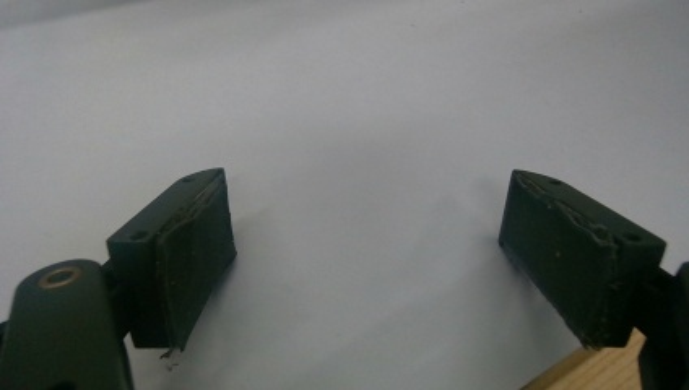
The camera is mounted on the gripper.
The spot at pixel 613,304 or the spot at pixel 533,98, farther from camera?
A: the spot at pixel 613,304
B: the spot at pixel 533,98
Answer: B: the spot at pixel 533,98
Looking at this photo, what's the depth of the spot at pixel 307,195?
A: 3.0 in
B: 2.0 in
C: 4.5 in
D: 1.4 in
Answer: C: 4.5 in
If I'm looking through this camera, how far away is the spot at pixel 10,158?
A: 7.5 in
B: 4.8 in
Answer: B: 4.8 in
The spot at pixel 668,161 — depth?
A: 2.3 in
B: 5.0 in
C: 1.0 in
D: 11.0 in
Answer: B: 5.0 in
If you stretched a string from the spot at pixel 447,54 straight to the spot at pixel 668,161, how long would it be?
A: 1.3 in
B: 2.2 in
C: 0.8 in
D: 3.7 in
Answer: D: 3.7 in
